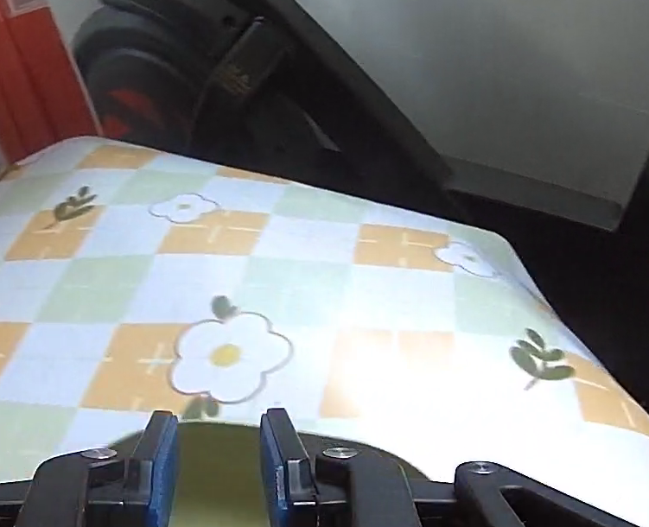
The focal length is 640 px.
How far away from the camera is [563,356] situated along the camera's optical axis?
29.0cm

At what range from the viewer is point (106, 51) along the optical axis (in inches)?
29.02

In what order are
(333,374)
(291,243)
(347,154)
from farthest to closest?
(347,154), (291,243), (333,374)

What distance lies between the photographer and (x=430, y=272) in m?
0.345

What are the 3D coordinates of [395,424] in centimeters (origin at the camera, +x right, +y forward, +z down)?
(3.0, 25.6, 6.5)

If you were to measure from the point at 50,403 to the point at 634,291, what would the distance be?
0.439 m

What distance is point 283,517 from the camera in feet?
0.312

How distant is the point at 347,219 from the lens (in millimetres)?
398

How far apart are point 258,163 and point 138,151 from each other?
0.638 ft

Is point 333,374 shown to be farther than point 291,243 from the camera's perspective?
No

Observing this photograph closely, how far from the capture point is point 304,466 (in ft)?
0.341

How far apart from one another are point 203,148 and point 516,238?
1.115 ft

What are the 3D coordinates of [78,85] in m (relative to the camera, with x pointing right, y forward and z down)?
(-0.258, 0.637, -0.193)

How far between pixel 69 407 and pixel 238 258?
0.409ft

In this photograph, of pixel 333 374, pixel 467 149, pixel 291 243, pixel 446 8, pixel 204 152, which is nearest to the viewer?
pixel 333 374

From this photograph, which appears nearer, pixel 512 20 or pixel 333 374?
pixel 333 374

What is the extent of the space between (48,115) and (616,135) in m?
0.657

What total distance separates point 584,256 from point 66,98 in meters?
0.533

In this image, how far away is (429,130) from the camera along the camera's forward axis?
904 millimetres

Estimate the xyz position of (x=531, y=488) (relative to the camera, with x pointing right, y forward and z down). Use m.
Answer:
(0.031, 0.087, 0.032)

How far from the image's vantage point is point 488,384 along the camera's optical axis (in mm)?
269

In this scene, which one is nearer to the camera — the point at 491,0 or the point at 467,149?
the point at 491,0

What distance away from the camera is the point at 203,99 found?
0.636 meters
